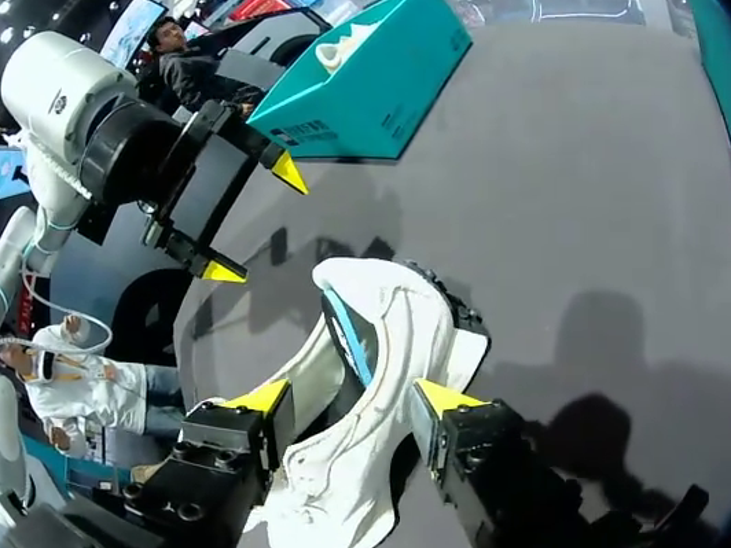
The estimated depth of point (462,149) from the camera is 11.6 in.
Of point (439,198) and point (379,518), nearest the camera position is point (379,518).
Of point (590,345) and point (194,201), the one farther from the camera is point (194,201).
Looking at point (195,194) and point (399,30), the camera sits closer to point (399,30).
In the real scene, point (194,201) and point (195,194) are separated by 2.2 in, point to point.
